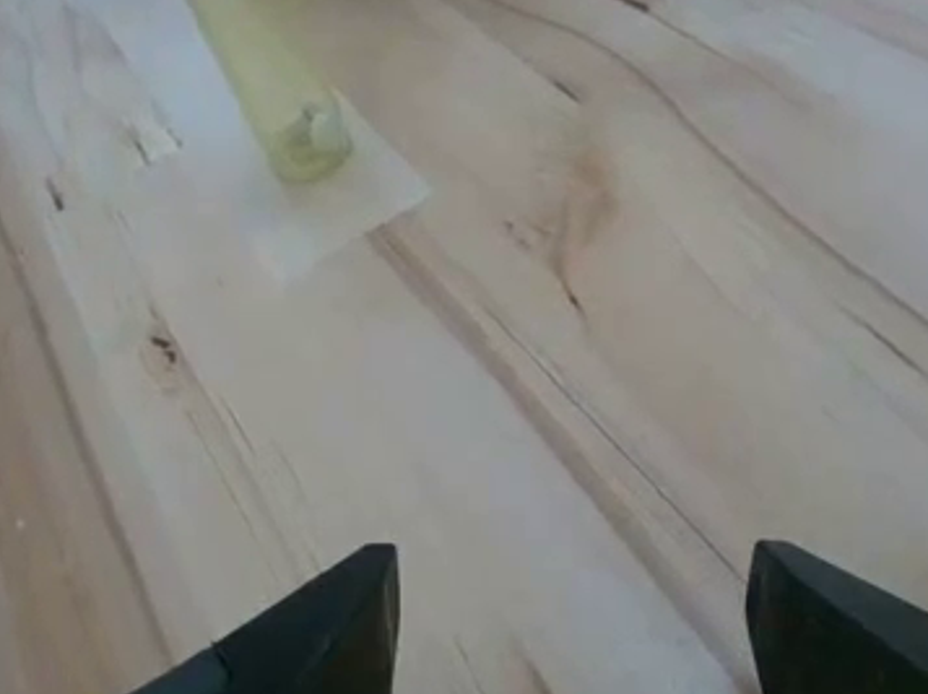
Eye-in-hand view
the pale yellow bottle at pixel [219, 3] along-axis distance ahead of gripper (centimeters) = 21.3
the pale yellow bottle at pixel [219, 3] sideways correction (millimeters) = left by 101
